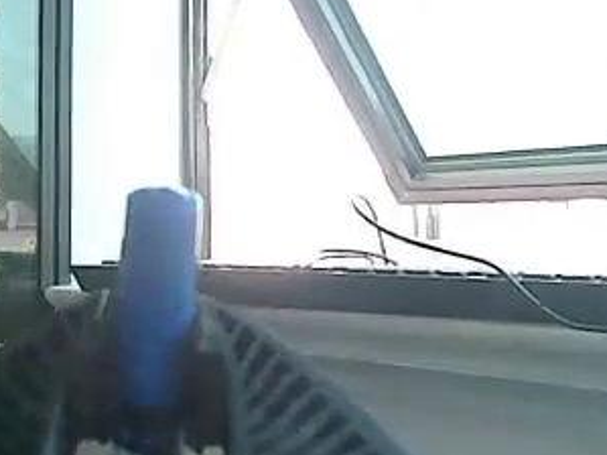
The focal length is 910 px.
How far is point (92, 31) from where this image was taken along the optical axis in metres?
0.804

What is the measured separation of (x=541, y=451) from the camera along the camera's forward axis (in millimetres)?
549

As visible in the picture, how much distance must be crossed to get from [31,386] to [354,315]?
0.520 m

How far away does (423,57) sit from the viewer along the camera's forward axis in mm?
874

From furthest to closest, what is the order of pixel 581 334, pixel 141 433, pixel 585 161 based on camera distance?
pixel 585 161
pixel 581 334
pixel 141 433

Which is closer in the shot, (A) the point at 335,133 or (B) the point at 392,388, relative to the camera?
(B) the point at 392,388

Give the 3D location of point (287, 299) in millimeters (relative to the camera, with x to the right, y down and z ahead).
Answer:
(-12, 51, 662)

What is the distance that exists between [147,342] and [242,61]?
79.0cm

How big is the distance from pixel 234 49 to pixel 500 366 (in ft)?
1.492

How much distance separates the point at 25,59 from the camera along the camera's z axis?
2.629 feet

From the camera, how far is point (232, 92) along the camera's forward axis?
0.887 metres

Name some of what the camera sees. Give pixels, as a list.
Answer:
- blue cylindrical pen (159, 269)

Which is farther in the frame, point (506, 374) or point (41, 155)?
point (41, 155)

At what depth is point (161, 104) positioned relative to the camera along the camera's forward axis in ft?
2.816

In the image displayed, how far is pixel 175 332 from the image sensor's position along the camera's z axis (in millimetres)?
124

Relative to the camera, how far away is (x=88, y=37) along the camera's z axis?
801 mm

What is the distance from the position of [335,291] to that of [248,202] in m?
0.285

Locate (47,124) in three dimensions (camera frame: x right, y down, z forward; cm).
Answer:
(-22.7, -9.0, 79.2)
